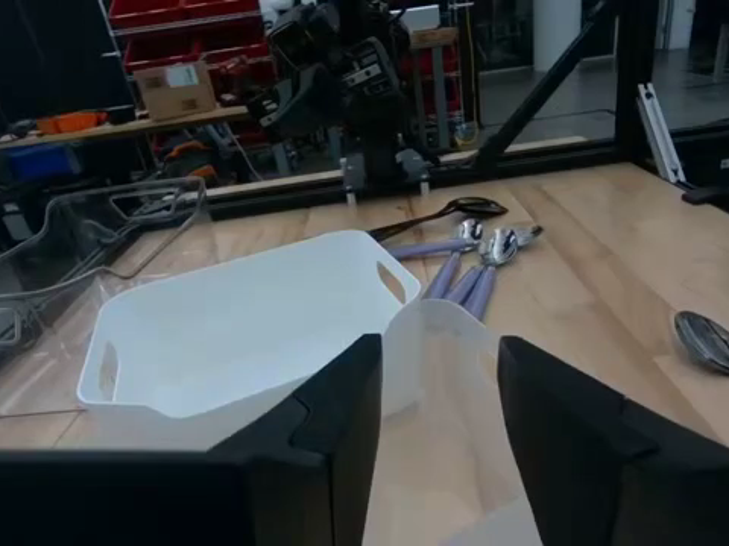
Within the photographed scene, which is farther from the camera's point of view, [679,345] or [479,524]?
[679,345]

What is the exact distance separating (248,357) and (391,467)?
0.17 meters

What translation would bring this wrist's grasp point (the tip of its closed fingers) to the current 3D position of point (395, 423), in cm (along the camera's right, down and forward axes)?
(0.1, 7.7, 20.6)

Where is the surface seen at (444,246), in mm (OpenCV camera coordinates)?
(87, -29, 526)

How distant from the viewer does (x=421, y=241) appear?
0.56 metres

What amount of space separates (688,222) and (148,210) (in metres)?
0.68

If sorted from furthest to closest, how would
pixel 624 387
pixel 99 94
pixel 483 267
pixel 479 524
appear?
pixel 99 94, pixel 483 267, pixel 624 387, pixel 479 524

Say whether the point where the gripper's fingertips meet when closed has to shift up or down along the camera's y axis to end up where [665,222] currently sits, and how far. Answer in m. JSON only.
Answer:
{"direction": "up", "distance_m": 0.075}

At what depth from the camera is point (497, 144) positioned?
0.70 m

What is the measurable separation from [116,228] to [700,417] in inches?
26.91

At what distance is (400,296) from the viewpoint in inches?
16.62

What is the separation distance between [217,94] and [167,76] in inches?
10.90

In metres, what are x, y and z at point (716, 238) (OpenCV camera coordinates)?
(0.346, -0.034, 0.455)

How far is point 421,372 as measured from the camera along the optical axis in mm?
342

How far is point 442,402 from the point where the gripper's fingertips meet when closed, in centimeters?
22.8

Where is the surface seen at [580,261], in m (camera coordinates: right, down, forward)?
(0.210, -0.011, 0.460)

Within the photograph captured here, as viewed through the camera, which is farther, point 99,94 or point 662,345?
point 99,94

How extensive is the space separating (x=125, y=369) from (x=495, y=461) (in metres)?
0.25

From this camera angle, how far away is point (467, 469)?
272mm

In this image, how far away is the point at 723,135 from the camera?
0.67 metres

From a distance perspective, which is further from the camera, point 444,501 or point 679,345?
point 679,345

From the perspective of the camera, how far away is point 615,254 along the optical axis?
46.1 cm

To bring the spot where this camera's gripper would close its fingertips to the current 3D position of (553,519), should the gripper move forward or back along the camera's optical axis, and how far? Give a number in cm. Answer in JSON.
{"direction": "back", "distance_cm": 3.1}

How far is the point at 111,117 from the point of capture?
3.18m

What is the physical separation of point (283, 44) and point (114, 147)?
10.393 feet

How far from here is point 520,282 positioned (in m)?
0.45

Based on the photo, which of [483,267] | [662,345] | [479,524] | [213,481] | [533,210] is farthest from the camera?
[533,210]
